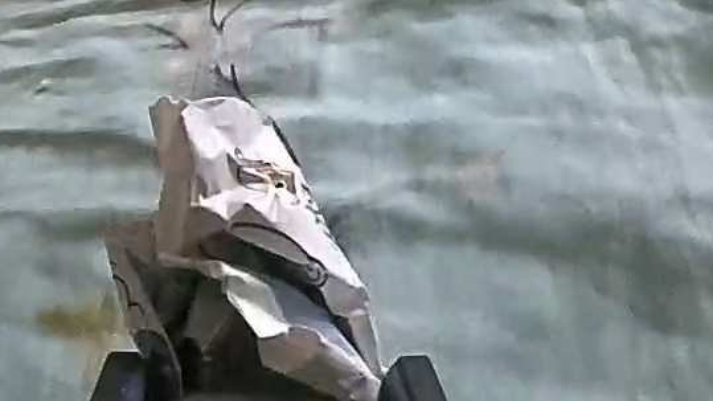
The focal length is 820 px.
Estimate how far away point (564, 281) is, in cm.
17.2
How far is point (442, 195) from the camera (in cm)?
20.0
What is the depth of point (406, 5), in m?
0.259
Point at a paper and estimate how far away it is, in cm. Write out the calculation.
Location: (240, 287)
Edge pixels: (132, 334), (352, 268)
Span in the image = √((352 - 132)² + (334 - 268)²) = 230 px
Real span ≈ 3.5 cm
Depth = focal length · real span / span in the image = 820 · 3.5 / 230 = 12.5 cm
